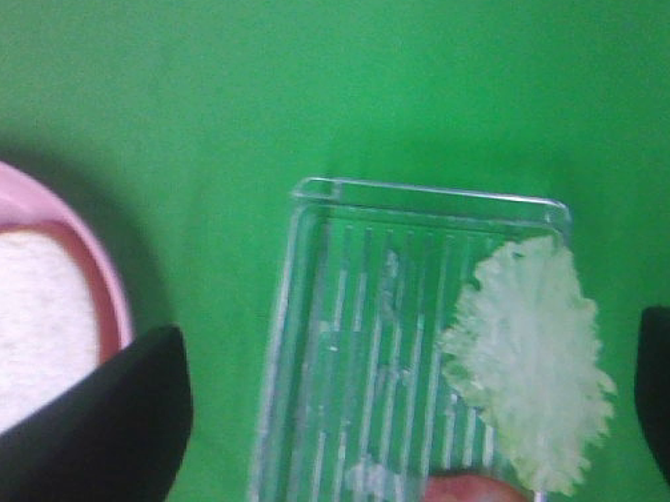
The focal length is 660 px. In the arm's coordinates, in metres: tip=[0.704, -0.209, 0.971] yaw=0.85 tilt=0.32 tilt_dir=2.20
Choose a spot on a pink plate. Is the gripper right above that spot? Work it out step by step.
Pink plate: pixel (13, 200)
Where the gripper would land: (362, 225)
Offset right in the picture ~ -0.168 m
Offset up in the picture ~ 0.014 m
Picture right, in the arm's axes = (cos(yaw), sin(yaw)) = (cos(0.85), sin(0.85)) = (0.660, 0.751)
Picture up, in the arm's axes = (-sin(yaw), cos(yaw)) = (-0.751, 0.660)
Move = offset right * picture right + offset up * picture up = -0.168 * (0.660, 0.751) + 0.014 * (-0.751, 0.660) = (-0.121, -0.117) m
Target = tip + move = (0.704, -0.209) + (-0.121, -0.117) = (0.583, -0.326) m
Length of the move = sqrt((-0.121)**2 + (-0.117)**2) = 0.168 m
Lined up (within 0.02 m)? 0.168 >= 0.02, so no
